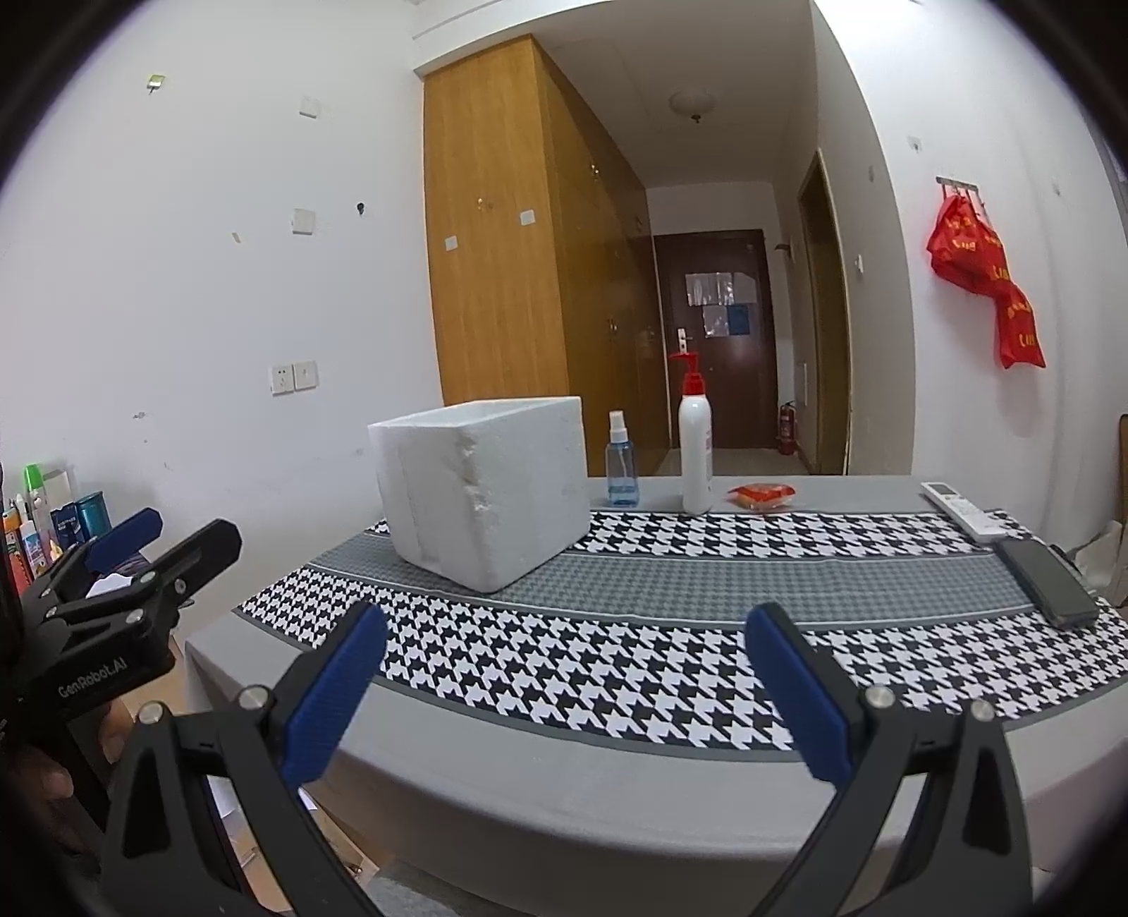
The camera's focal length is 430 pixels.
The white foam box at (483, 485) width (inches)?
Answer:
About 9.1 inches.
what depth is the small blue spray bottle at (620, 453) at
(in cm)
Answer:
57.3 centimeters from the camera.
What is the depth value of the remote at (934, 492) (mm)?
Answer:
Roughly 432 millimeters.
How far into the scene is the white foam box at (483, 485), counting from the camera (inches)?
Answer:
Roughly 14.6 inches from the viewpoint.
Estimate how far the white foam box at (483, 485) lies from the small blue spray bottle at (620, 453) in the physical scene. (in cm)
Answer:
That's roughly 25.2 centimeters.
